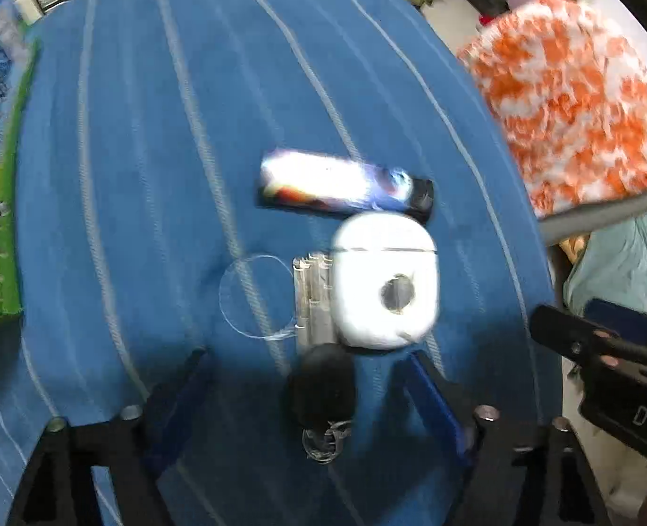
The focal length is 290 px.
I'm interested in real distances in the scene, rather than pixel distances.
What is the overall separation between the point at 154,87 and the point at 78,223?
9.6 cm

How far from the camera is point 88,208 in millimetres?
120

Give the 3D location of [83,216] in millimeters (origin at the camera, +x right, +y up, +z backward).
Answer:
(-135, 28, -120)

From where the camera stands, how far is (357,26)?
162 mm

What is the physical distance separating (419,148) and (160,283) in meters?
0.155

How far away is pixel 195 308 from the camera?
0.125 metres

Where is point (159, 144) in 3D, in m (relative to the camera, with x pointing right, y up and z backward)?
(-0.088, 0.066, -0.130)

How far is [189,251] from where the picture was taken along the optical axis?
0.129 m

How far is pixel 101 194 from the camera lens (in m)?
0.122

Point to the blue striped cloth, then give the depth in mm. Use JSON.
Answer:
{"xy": [126, 165], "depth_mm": 126}

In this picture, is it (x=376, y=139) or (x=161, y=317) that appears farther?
(x=376, y=139)

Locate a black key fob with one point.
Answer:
(322, 387)

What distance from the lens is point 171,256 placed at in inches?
5.01

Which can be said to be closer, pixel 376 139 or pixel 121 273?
pixel 121 273

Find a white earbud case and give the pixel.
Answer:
(383, 283)

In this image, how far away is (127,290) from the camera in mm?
121

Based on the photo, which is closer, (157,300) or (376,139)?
(157,300)

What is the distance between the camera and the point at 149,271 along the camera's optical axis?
12.4 cm

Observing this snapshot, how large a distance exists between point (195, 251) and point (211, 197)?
28mm

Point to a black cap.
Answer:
(422, 199)

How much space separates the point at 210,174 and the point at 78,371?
0.433 feet
